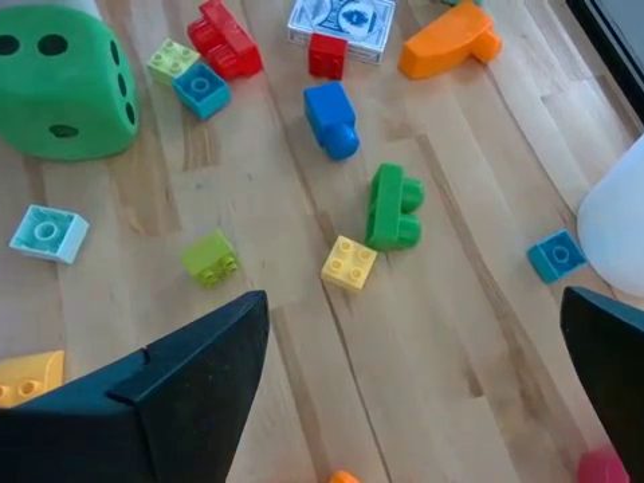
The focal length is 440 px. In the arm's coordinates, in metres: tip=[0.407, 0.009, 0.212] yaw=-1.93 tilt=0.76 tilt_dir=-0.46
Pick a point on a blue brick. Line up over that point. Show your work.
Blue brick: at (329, 117)
Going straight down, the gripper lands at: (371, 386)
Error right in the image ≈ -0.040 m
Error up in the image ≈ 0.202 m
Image right, in the arm's axes = (cos(yaw), sin(yaw)) = (cos(-1.93), sin(-1.93)) = (-0.352, -0.936)
Image up, in the arm's axes = (-sin(yaw), cos(yaw)) = (0.936, -0.352)
Move = error right * image right + error up * image up = -0.040 * (-0.352, -0.936) + 0.202 * (0.936, -0.352) = (0.203, -0.034) m
New position = tip + move = (0.407, 0.009) + (0.203, -0.034) = (0.610, -0.025) m
Length of the move = sqrt(0.203^2 + (-0.034)^2) = 0.206 m
Lined up to begin with (within 0.02 m)? 0.206 >= 0.02, so no
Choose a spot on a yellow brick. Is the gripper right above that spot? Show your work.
Yellow brick: at (348, 263)
Going straight down, the gripper lands at: (371, 386)
Error right in the image ≈ -0.020 m
Error up in the image ≈ 0.084 m
Image right, in the arm's axes = (cos(yaw), sin(yaw)) = (cos(-1.93), sin(-1.93)) = (-0.352, -0.936)
Image up, in the arm's axes = (-sin(yaw), cos(yaw)) = (0.936, -0.352)
Move = error right * image right + error up * image up = -0.020 * (-0.352, -0.936) + 0.084 * (0.936, -0.352) = (0.086, -0.011) m
New position = tip + move = (0.407, 0.009) + (0.086, -0.011) = (0.493, -0.002) m
Length of the move = sqrt(0.086^2 + (-0.011)^2) = 0.087 m
Lined up (within 0.02 m)? 0.087 >= 0.02, so no
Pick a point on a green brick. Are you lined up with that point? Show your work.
Green brick: at (392, 208)
Going straight down, the gripper lands at: (371, 386)
Error right in the image ≈ 0.012 m
Error up in the image ≈ 0.125 m
Image right, in the arm's axes = (cos(yaw), sin(yaw)) = (cos(-1.93), sin(-1.93)) = (-0.352, -0.936)
Image up, in the arm's axes = (-sin(yaw), cos(yaw)) = (0.936, -0.352)
Move = error right * image right + error up * image up = 0.012 * (-0.352, -0.936) + 0.125 * (0.936, -0.352) = (0.113, -0.055) m
New position = tip + move = (0.407, 0.009) + (0.113, -0.055) = (0.520, -0.046) m
Length of the move = sqrt(0.113^2 + (-0.055)^2) = 0.126 m
Lined up (within 0.02 m)? 0.126 >= 0.02, so no
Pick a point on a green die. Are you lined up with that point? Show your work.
Green die: at (48, 81)
Going straight down, the gripper lands at: (371, 386)
Error right in the image ≈ -0.215 m
Error up in the image ≈ 0.175 m
Image right, in the arm's axes = (cos(yaw), sin(yaw)) = (cos(-1.93), sin(-1.93)) = (-0.352, -0.936)
Image up, in the arm's axes = (-sin(yaw), cos(yaw)) = (0.936, -0.352)
Move = error right * image right + error up * image up = -0.215 * (-0.352, -0.936) + 0.175 * (0.936, -0.352) = (0.239, 0.140) m
New position = tip + move = (0.407, 0.009) + (0.239, 0.140) = (0.646, 0.149) m
Length of the move = sqrt(0.239^2 + 0.140^2) = 0.277 m
Lined up (within 0.02 m)? 0.277 >= 0.02, so no
